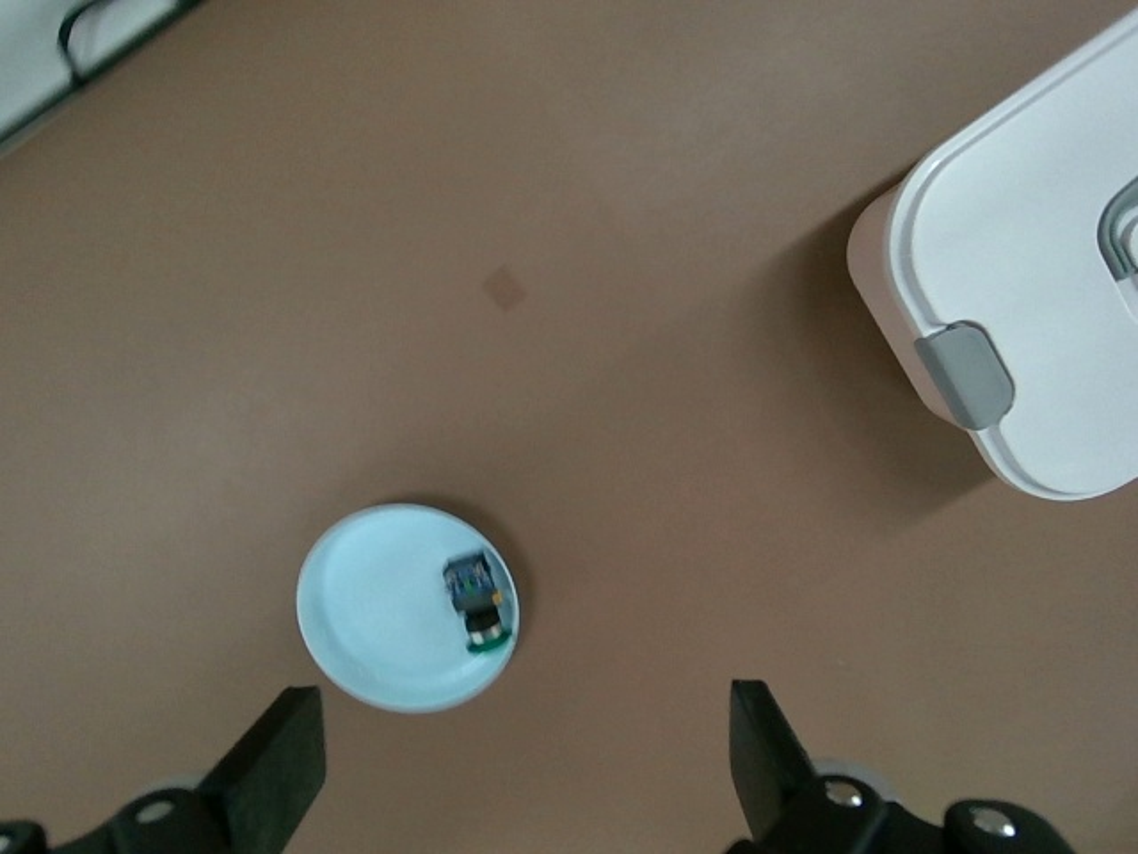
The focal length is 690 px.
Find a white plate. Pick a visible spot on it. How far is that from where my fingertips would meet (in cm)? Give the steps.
Where the fingertips would meet: at (531, 695), depth: about 16.4 cm
White plate: at (381, 627), depth: about 59.6 cm
Forward = object depth - fingertip depth = 59.6 - 16.4 = 43.2 cm
Right of the fingertips: about -15.7 cm
Down from the fingertips: about 10.4 cm
Total distance = sqrt(forward^2 + right^2 + down^2) = sqrt(43.2^2 + (-15.7)^2 + 10.4^2) = 47.1 cm
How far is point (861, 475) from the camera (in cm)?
56.9
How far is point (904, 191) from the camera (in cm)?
37.7
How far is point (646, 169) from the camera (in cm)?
51.9
